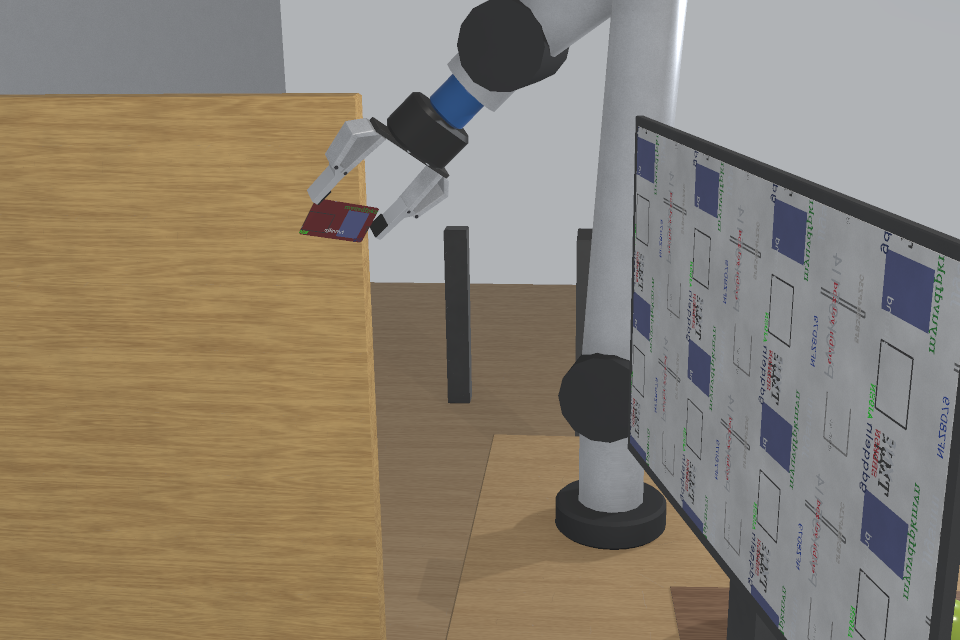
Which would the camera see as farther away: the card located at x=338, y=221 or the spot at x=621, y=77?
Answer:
That's the card located at x=338, y=221.
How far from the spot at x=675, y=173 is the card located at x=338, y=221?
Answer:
Best guess: 0.49 meters.
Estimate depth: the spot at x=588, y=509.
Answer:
Close to 1.34 meters.
